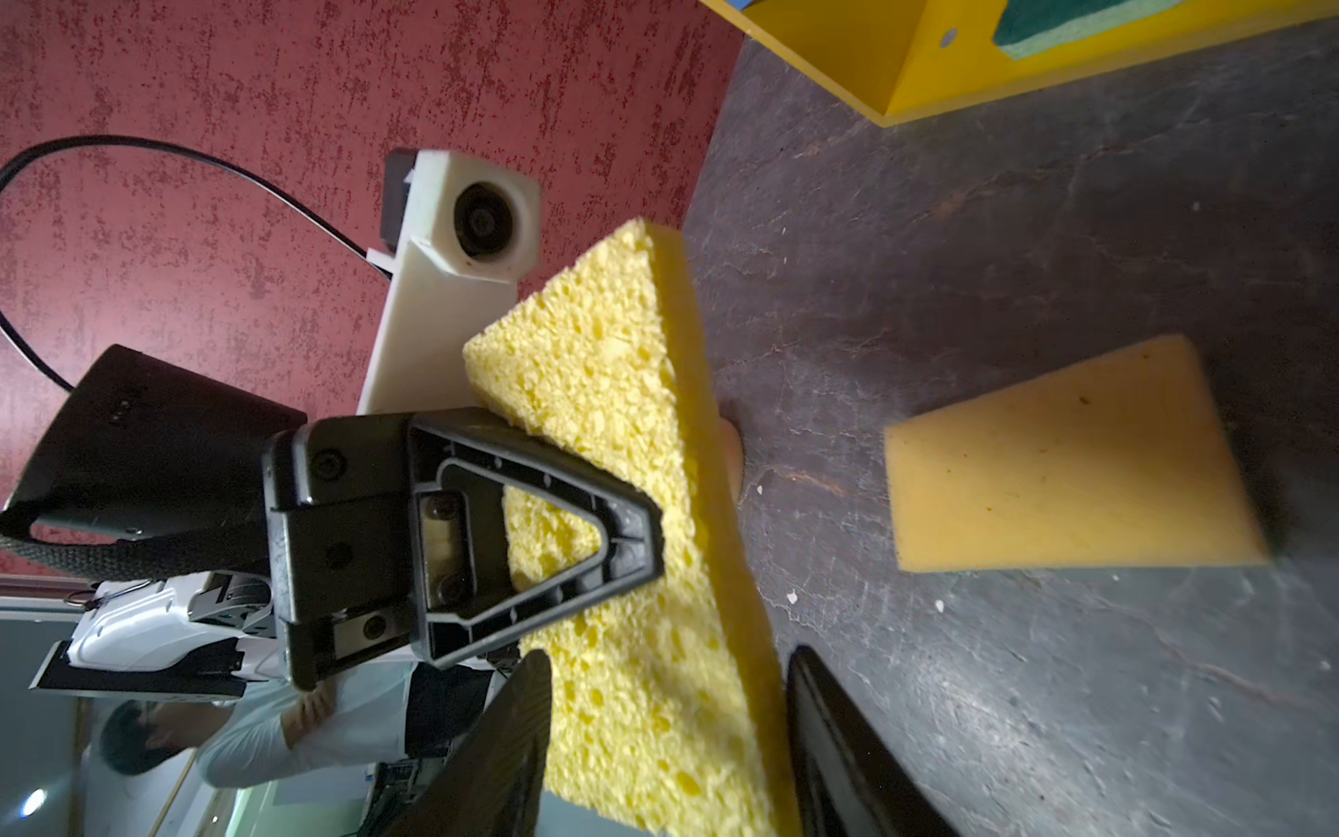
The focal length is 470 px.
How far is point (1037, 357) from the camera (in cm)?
21.3
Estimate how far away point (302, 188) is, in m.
0.53
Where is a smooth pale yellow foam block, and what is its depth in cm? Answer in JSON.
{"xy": [1081, 469], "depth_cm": 17.4}
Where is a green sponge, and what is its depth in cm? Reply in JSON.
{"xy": [1043, 30], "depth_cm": 21.3}
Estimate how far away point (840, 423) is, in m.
0.31
